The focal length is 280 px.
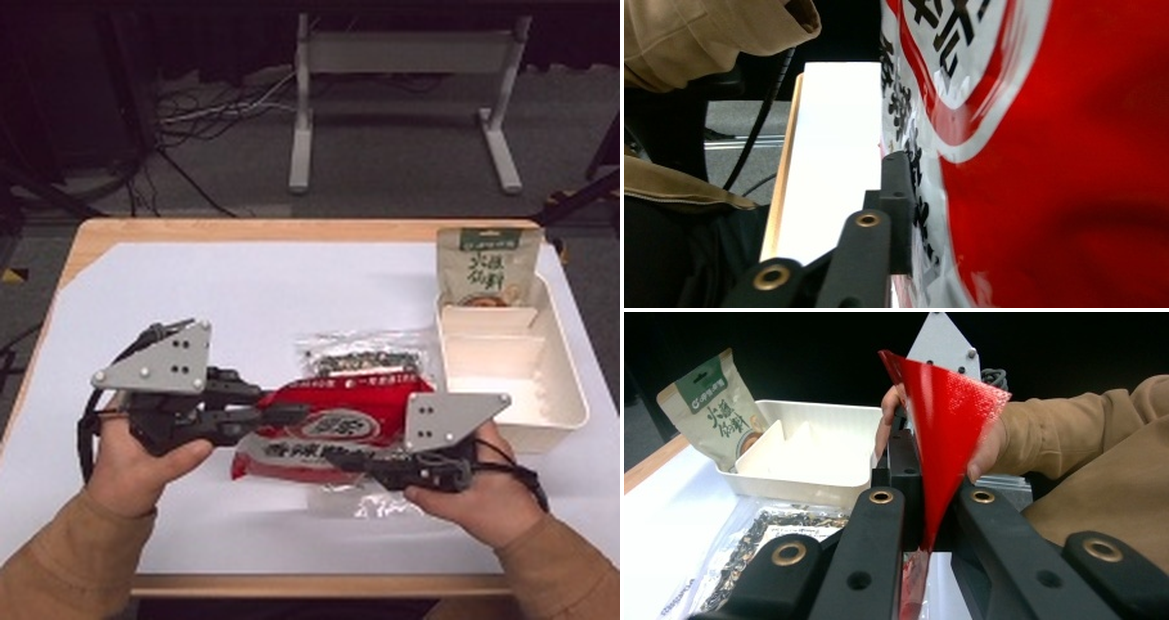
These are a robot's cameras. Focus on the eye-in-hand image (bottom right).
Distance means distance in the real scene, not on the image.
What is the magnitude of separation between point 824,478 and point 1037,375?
0.517 m

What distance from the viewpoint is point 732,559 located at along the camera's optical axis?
31.3 cm

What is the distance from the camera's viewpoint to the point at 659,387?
118.5cm

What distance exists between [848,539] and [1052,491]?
404 millimetres

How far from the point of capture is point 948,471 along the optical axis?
0.075 m

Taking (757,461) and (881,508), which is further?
(757,461)

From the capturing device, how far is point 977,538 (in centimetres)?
6.6

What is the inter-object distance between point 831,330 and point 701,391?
39.3 centimetres

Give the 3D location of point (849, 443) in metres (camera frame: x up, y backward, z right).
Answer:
(0.038, -0.477, -0.078)

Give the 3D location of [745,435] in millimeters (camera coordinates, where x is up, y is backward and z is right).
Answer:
(44, -412, -223)

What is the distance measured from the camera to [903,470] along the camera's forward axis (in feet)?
0.296

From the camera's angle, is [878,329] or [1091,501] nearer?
[1091,501]

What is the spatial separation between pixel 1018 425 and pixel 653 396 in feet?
4.874

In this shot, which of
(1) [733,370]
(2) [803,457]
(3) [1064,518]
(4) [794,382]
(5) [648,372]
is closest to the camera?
(3) [1064,518]

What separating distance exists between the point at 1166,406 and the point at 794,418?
0.495 m

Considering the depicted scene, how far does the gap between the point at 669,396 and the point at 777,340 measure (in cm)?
46.9

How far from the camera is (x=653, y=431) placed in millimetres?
1753

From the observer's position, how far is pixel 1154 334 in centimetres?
53.8

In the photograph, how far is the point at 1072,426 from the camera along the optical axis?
0.355 metres

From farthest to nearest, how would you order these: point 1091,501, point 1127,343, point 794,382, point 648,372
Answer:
point 648,372
point 794,382
point 1127,343
point 1091,501

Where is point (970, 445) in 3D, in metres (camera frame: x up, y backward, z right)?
(0.005, -0.071, 0.019)

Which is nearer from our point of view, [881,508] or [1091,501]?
[881,508]

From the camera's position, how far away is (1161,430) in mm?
289
